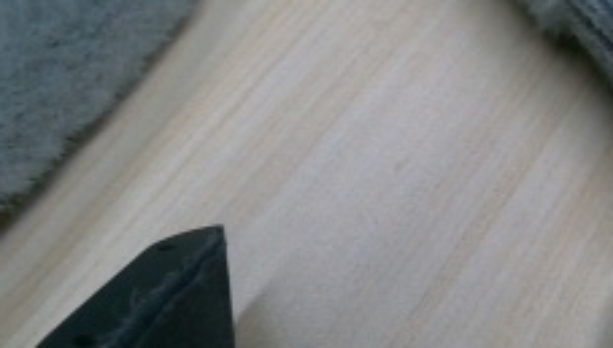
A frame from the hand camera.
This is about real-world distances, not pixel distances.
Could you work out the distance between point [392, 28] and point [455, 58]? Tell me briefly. The distance separating point [392, 28] and point [455, 58] is roughly 17 millimeters.
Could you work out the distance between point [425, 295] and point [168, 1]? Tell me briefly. The distance separating point [425, 295] and point [168, 1] is roughly 93 millimeters.
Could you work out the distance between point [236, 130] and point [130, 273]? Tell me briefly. The distance separating point [236, 130] and point [130, 273] is roughly 59 millimeters.
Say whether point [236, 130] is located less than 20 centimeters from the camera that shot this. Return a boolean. true
